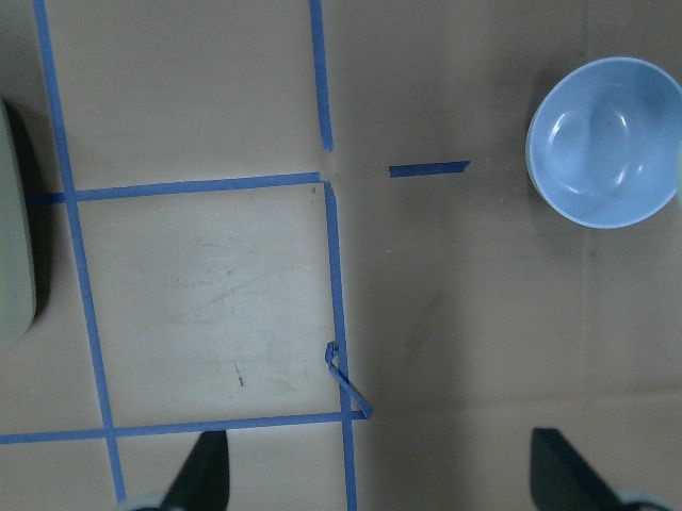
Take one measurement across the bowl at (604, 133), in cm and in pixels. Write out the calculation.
Physical span ≈ 13.5 cm
Opposite edges: (604, 59), (604, 227)
Apparent span = 227 - 59 = 168 px
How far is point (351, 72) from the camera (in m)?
0.437
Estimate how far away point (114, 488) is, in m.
0.508
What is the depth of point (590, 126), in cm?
44.2
